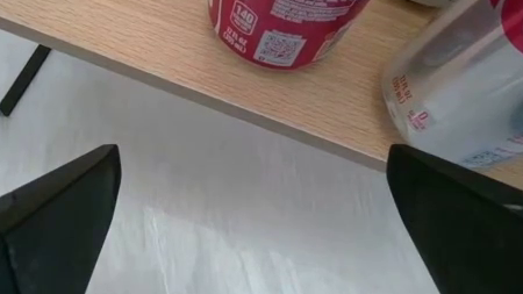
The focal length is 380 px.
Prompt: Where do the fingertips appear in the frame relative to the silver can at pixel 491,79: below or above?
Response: below

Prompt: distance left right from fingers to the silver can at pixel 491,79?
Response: 8.0 cm right

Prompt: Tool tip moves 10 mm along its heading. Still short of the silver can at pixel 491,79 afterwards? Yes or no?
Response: yes

